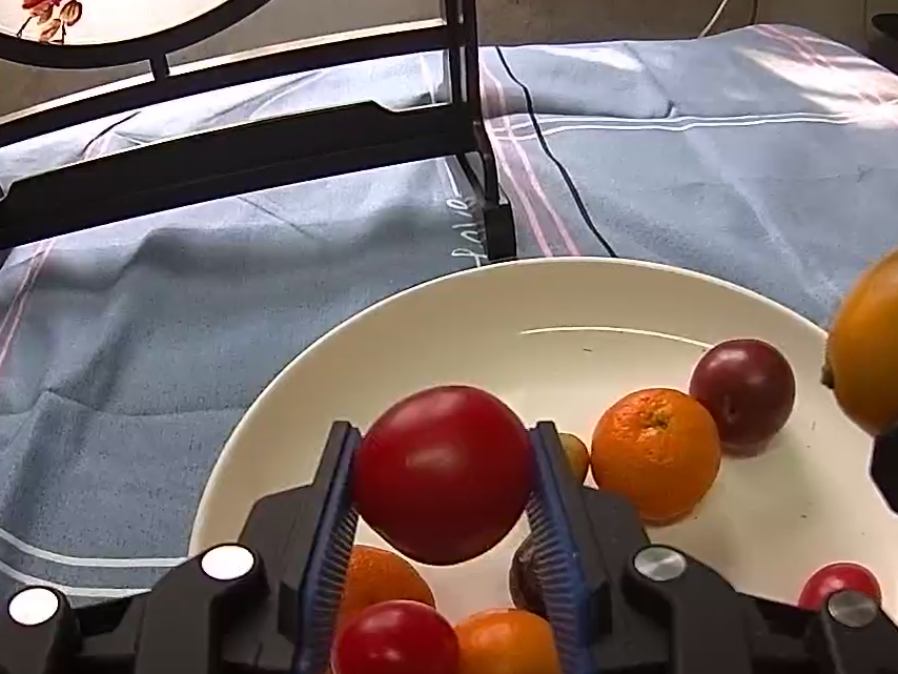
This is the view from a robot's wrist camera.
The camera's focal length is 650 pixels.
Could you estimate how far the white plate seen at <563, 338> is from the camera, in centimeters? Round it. Depth: 27 centimeters.
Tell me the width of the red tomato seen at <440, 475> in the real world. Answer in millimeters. My estimate is 29 millimeters.
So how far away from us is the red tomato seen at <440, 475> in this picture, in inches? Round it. The camera is 4 inches from the red tomato seen at <440, 475>.
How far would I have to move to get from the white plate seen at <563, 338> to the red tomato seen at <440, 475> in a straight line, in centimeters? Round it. ~18 centimeters
